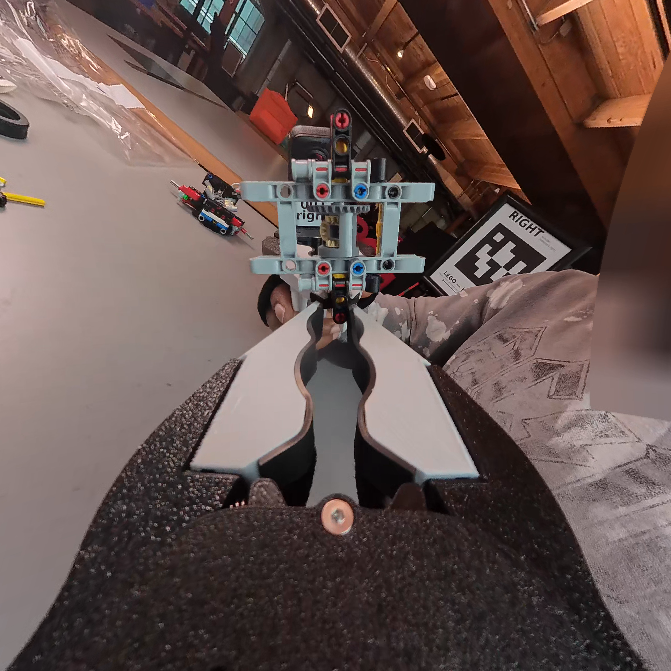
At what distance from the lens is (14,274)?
178 mm

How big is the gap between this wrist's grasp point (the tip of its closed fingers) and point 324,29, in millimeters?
6609

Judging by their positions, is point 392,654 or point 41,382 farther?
point 41,382

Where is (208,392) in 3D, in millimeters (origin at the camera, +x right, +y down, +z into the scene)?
(-37, 17, 83)

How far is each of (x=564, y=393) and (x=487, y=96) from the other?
14.408ft

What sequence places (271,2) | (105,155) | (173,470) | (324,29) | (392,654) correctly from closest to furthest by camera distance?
(392,654), (173,470), (105,155), (271,2), (324,29)

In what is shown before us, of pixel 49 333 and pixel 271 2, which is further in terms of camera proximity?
pixel 271 2

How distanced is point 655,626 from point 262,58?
6.23 meters

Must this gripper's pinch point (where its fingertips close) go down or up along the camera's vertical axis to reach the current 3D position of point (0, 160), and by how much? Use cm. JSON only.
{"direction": "up", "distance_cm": 12.9}

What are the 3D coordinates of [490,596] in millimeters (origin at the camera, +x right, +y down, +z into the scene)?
(24, 39, 43)

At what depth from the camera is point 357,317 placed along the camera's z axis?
0.401 ft

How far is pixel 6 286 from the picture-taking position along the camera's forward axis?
170 mm

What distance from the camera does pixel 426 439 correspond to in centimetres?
7.0

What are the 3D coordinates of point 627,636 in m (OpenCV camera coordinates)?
(0.165, 0.170, 0.159)

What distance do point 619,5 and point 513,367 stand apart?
4207 mm

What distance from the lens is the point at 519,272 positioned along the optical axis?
0.72 meters

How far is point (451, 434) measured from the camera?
0.07 m

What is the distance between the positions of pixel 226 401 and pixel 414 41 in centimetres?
656.8

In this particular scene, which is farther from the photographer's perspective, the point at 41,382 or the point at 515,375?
the point at 515,375

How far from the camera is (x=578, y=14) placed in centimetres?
272.0

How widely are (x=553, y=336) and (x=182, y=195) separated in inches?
19.10

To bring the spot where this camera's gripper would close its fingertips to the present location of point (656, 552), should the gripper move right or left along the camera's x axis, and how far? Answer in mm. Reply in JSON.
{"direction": "right", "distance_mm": 190}

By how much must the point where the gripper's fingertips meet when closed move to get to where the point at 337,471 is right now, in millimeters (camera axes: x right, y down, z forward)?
(2, 138, 103)

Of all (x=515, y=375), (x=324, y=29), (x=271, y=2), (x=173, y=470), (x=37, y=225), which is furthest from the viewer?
(x=324, y=29)

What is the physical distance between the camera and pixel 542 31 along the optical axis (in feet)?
9.39

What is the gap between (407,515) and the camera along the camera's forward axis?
2.04 inches
